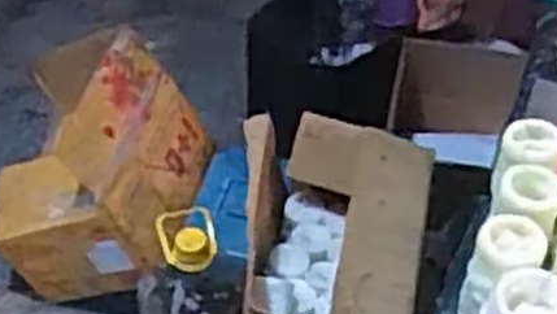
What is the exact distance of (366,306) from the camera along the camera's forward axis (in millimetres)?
1180

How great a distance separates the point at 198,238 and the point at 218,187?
26.2 centimetres

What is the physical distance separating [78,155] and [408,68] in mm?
545

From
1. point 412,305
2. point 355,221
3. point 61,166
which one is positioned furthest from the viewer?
point 61,166

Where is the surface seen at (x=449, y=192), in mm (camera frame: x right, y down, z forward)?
(256, 54, 1539)

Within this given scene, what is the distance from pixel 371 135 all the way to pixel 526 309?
61.1cm

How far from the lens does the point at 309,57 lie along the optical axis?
184.7 cm

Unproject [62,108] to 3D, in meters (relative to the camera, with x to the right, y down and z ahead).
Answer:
(-0.386, -0.088, 1.807)

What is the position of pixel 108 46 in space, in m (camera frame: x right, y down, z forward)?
(-0.277, -0.180, 1.648)

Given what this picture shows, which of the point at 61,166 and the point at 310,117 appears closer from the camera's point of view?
the point at 310,117

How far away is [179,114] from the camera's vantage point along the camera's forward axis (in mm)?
1693

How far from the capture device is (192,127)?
1.694m

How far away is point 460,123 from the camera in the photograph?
174.3cm

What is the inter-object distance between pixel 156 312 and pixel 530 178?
78.9 cm

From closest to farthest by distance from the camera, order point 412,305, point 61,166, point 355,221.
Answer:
point 412,305
point 355,221
point 61,166

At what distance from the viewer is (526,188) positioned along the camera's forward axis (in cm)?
84.1

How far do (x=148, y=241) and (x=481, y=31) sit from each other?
2.517 feet

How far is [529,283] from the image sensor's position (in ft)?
2.486

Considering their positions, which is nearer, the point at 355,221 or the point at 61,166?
the point at 355,221

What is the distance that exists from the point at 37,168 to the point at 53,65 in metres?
0.302

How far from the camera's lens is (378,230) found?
1318 millimetres

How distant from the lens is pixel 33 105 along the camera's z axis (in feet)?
6.138
